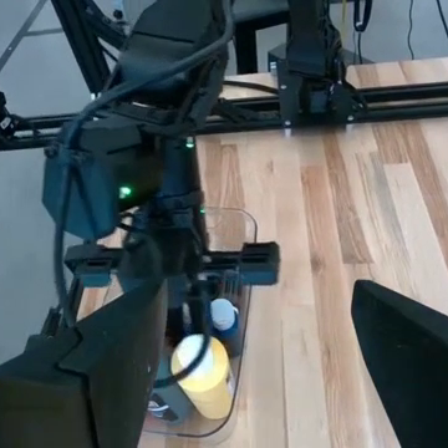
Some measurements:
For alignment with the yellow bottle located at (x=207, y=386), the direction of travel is left.
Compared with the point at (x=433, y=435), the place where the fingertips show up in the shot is higher.
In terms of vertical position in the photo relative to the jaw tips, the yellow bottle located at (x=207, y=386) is further down.
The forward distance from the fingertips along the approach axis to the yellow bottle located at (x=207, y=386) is 0.18m.
